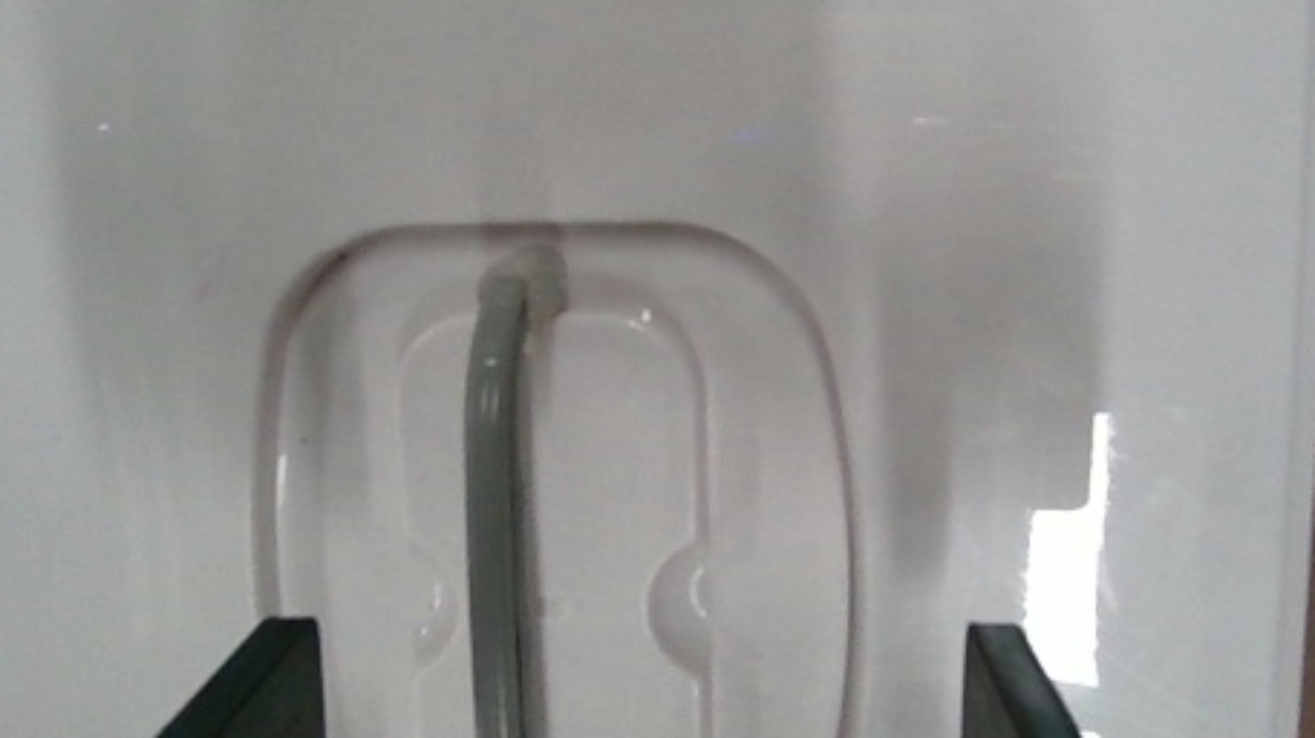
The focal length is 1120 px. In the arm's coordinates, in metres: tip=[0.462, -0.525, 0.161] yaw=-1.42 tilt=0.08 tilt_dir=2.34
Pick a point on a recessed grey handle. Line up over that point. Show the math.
Recessed grey handle: pixel (500, 595)
Spot straight below the gripper: (653, 642)
Offset right in the image ~ -0.024 m
Offset up in the image ~ 0.010 m
Image right, in the arm's axes = (cos(yaw), sin(yaw)) = (cos(-1.42), sin(-1.42)) = (0.150, -0.989)
Image up, in the arm's axes = (-sin(yaw), cos(yaw)) = (0.989, 0.150)
Move = offset right * image right + offset up * image up = -0.024 * (0.150, -0.989) + 0.010 * (0.989, 0.150) = (0.006, 0.025) m
New position = tip + move = (0.462, -0.525) + (0.006, 0.025) = (0.468, -0.500) m
Length of the move = sqrt(0.006**2 + 0.025**2) = 0.026 m
Lined up already (within 0.02 m)? 0.026 >= 0.02, so no
